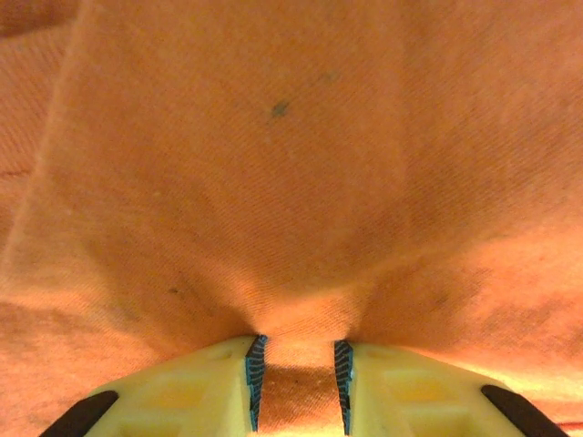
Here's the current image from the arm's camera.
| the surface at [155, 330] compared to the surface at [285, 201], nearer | The surface at [285, 201]. |
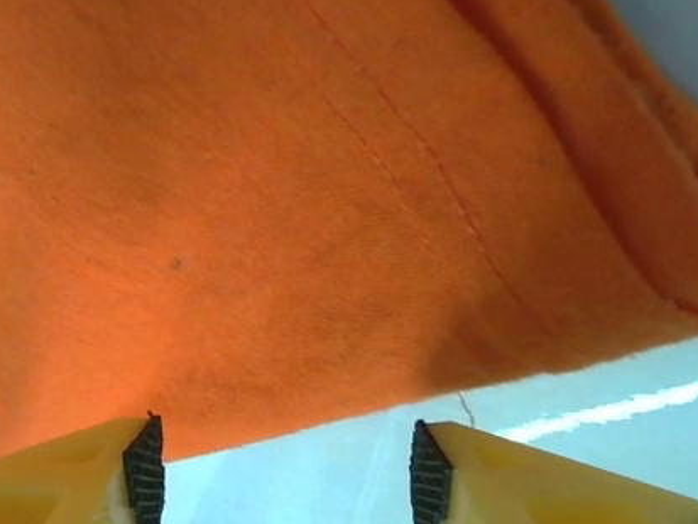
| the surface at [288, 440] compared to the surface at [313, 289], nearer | The surface at [313, 289]. |
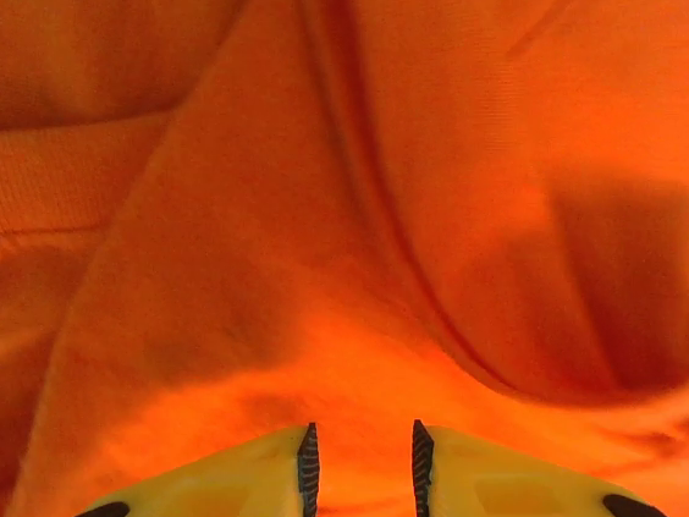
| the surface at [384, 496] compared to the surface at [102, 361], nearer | The surface at [102, 361]. |
